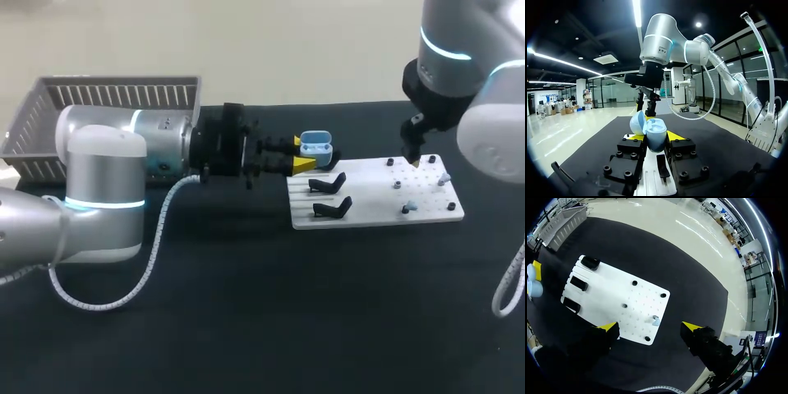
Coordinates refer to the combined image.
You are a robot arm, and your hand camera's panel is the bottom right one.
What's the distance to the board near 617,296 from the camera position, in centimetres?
Roughly 19.7 centimetres from the viewpoint.
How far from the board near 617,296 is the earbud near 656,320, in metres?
0.109 metres or so.
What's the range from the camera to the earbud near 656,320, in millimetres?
The depth is 188 millimetres.
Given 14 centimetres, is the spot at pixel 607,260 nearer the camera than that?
no
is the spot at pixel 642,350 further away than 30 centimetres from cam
no
